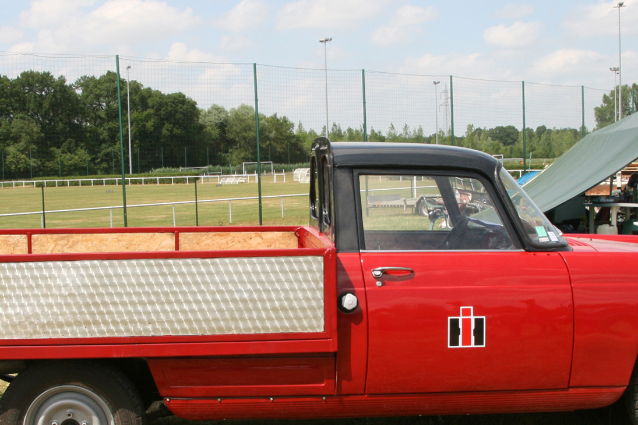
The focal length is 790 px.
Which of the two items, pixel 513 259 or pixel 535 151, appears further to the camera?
pixel 535 151

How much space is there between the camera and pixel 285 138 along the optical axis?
1641cm

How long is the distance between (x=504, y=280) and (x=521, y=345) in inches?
12.9

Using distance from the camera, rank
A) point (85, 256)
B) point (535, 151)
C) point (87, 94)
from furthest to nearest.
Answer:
point (535, 151), point (87, 94), point (85, 256)

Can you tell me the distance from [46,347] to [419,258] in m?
1.83

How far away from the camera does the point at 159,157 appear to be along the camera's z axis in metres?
18.9

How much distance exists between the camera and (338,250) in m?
3.92

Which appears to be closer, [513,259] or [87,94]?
[513,259]

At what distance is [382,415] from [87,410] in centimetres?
146

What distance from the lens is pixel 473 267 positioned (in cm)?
389

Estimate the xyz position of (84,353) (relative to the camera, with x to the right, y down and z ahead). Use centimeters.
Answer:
(-110, 66, 370)

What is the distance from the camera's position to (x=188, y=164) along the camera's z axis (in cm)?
2031

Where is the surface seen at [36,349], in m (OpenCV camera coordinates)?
(-1.32, 0.64, 3.70)

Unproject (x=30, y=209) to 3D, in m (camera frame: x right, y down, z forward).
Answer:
(-6.40, -0.05, 17.59)

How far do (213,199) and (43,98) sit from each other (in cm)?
587

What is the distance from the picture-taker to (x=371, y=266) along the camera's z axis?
3.87 meters

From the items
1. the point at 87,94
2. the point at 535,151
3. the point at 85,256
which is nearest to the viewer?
the point at 85,256

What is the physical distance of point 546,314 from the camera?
388 cm

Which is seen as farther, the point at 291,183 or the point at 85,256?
the point at 291,183

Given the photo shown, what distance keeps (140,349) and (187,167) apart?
17127mm

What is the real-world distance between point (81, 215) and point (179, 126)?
14.0m

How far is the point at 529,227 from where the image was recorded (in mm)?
4066

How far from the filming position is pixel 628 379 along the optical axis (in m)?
4.02
